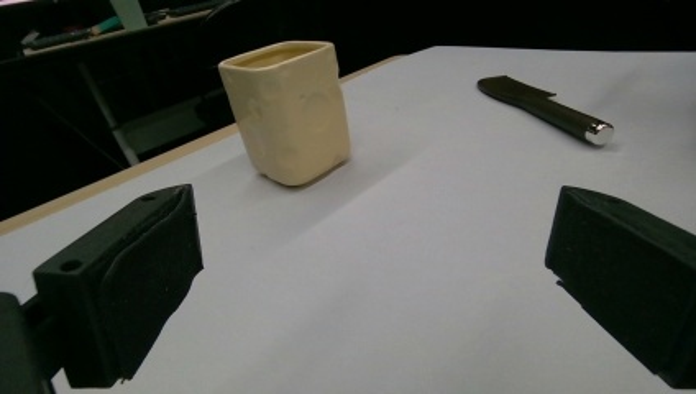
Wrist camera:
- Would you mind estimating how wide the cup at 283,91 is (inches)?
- 3.8 inches
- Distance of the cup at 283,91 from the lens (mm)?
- 276 millimetres
